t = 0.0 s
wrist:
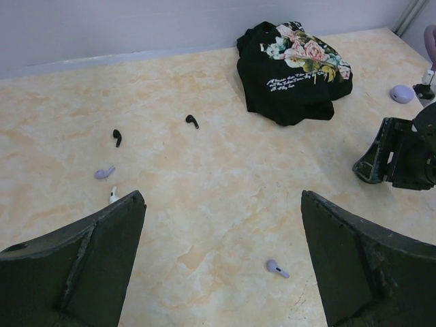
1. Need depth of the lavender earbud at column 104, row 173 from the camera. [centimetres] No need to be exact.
43 cm
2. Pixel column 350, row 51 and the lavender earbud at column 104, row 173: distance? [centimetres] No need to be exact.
69 cm
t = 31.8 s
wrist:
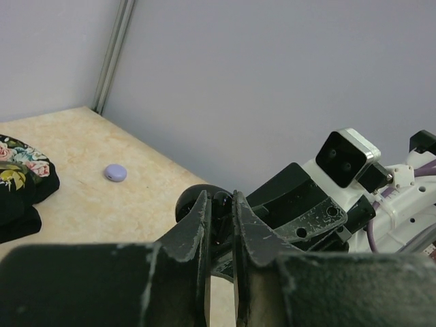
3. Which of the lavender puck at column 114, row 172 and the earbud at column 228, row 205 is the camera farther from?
The lavender puck
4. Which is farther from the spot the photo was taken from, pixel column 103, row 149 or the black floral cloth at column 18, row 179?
Pixel column 103, row 149
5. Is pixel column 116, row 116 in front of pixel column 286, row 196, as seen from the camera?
No
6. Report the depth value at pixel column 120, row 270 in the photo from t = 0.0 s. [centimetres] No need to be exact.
12 cm
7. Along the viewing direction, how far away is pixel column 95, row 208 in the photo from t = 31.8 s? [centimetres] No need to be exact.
52 cm
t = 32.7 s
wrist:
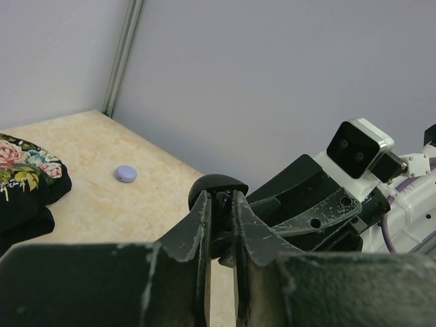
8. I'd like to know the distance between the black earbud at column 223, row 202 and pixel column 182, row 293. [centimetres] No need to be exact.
10 cm
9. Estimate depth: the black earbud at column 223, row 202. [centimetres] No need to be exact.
16 cm
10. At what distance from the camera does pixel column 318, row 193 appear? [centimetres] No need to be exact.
23 cm
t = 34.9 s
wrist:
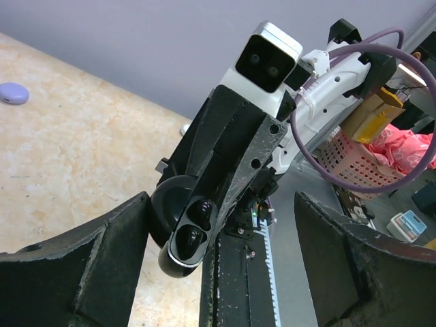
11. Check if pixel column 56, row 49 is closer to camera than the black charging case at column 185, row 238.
No
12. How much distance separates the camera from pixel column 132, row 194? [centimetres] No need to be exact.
50 cm
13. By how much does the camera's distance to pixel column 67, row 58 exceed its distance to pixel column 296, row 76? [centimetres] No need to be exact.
50 cm
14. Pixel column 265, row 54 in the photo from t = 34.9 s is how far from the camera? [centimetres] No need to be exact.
20 cm
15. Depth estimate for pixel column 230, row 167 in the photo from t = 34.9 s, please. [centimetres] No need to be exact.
22 cm
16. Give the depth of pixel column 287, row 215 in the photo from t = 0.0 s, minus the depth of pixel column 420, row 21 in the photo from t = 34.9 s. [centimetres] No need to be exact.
-23 cm
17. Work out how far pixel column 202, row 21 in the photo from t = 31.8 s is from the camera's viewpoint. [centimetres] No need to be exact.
70 cm
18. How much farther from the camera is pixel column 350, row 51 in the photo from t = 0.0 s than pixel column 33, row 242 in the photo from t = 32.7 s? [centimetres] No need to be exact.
30 cm
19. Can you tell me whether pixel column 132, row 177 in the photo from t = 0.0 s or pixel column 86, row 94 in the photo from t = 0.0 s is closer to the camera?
Pixel column 132, row 177 in the photo from t = 0.0 s
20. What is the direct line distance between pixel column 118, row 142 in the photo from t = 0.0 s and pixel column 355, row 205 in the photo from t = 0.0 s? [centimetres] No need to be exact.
42 cm
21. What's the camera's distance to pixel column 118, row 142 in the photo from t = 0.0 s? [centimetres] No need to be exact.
47 cm
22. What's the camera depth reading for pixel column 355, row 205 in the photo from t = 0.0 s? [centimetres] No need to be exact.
45 cm
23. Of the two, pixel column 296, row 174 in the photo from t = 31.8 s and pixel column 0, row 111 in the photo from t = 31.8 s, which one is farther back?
Pixel column 0, row 111 in the photo from t = 31.8 s
